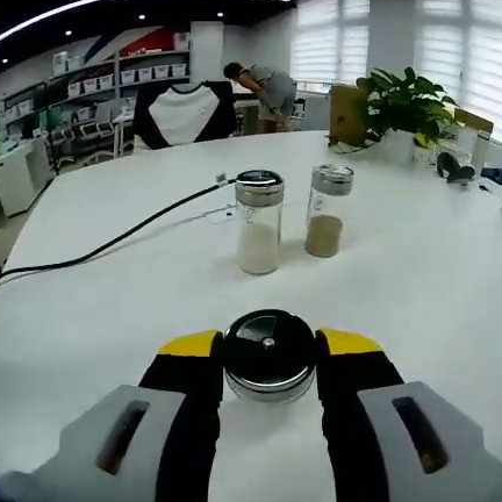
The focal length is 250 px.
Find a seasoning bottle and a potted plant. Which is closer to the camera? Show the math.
Seasoning bottle: at (329, 186), depth ≈ 28.9 cm
Potted plant: at (407, 105), depth ≈ 65.0 cm
Compare the depths: 28.9 < 65.0
Closer to the camera: seasoning bottle
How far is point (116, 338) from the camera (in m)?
0.204
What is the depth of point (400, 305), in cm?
26.3
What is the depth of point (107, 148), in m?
3.241
